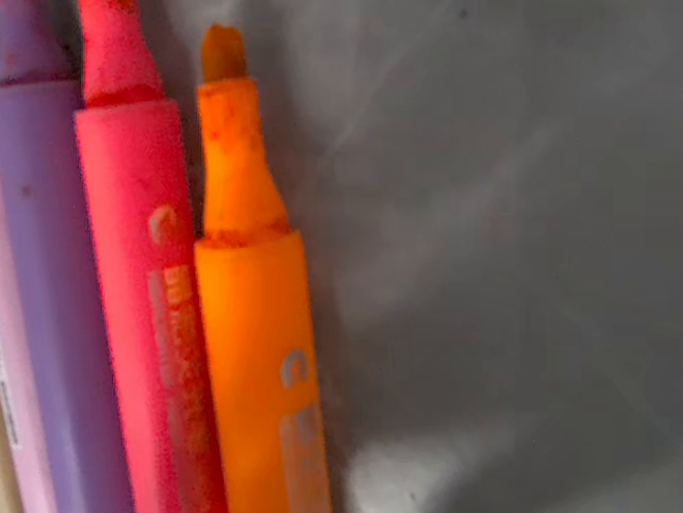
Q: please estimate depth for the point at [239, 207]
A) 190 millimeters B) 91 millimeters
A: B)
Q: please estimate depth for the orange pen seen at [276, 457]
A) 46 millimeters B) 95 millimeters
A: B)
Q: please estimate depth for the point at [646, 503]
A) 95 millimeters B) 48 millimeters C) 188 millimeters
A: A)
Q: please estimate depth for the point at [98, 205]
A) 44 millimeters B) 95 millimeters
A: B)
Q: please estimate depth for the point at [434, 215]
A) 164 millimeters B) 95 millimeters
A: B)
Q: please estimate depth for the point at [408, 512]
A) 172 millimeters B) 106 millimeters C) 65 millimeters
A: B)
